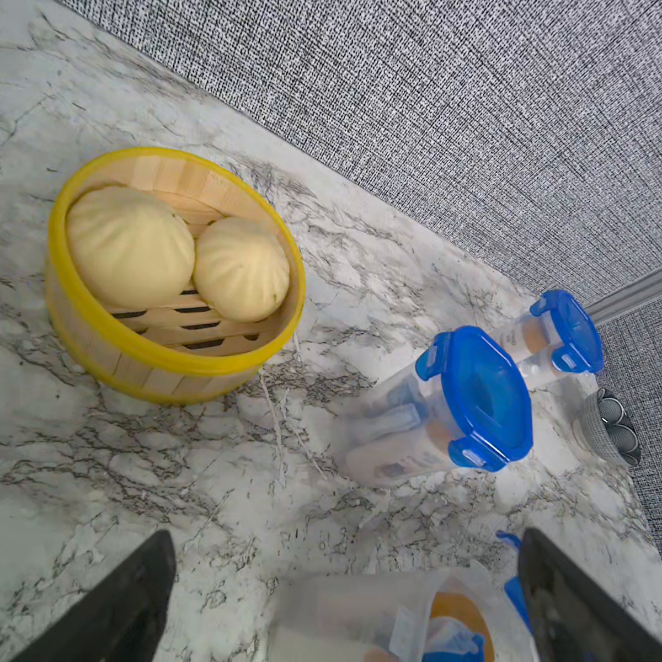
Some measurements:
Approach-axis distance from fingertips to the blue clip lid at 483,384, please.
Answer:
~13.3 cm
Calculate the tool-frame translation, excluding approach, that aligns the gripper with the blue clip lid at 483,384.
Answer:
Right: 9.1 cm / down: 4.2 cm
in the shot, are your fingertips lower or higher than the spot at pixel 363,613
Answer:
Higher
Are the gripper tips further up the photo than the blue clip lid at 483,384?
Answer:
No
